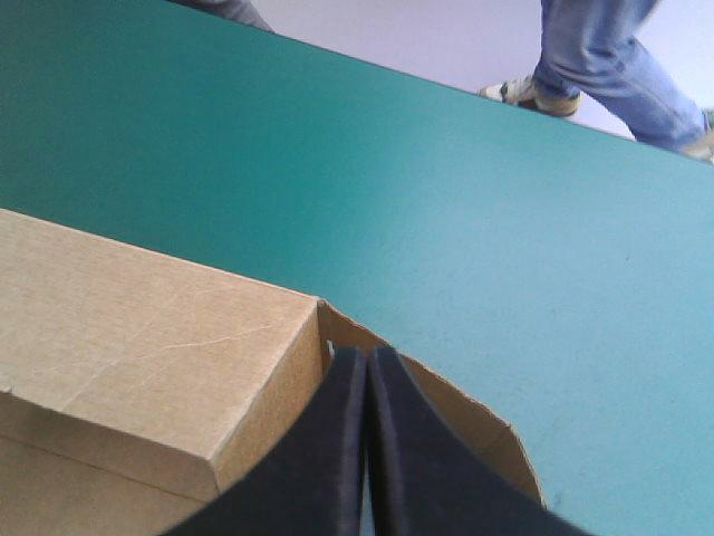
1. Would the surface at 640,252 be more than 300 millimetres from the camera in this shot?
Yes
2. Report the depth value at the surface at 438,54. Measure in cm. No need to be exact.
120 centimetres
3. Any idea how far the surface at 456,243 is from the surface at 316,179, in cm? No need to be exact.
14 centimetres
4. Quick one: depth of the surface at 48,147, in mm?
531 millimetres
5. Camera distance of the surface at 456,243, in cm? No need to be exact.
50 centimetres
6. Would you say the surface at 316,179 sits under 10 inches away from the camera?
No
